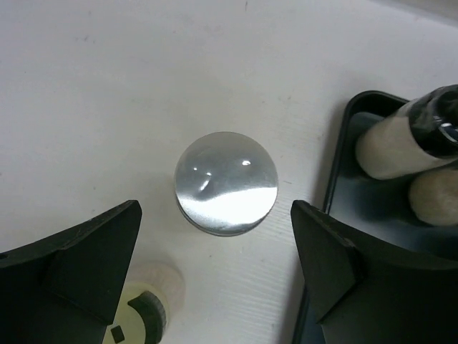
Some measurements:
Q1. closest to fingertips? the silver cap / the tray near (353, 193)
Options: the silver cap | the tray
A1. the silver cap

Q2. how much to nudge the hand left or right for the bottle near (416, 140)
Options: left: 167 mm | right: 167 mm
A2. right: 167 mm

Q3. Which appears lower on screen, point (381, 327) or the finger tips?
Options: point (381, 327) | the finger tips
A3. point (381, 327)

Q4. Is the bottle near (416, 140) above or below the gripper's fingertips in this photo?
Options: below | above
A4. above

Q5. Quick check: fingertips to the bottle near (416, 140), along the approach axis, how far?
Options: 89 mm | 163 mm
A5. 89 mm

